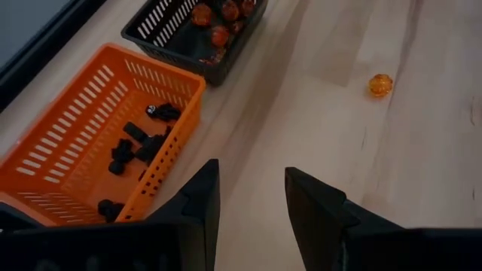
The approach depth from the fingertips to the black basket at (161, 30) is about 21.0 centimeters.
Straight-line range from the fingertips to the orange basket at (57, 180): 21.7 centimeters.
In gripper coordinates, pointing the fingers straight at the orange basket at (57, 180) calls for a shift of 18.3 centimeters to the left and 5.9 centimeters down.
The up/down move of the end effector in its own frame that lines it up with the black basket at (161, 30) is 7.6 centimeters up.
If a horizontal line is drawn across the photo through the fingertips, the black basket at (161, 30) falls above it.
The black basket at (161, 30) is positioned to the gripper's left.
